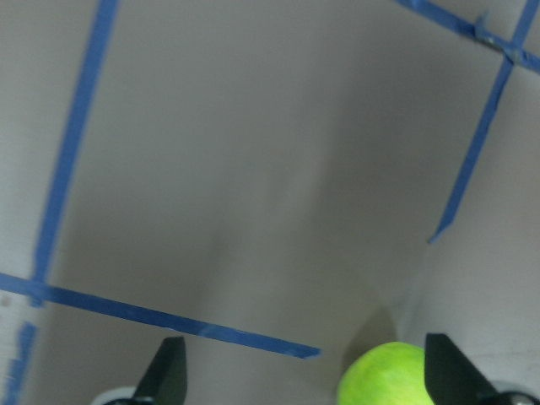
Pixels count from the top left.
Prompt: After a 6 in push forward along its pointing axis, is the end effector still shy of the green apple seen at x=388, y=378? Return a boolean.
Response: False

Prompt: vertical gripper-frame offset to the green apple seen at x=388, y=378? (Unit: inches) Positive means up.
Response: -2.7

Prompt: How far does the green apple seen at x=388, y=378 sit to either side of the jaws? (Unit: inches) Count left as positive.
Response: -2.5

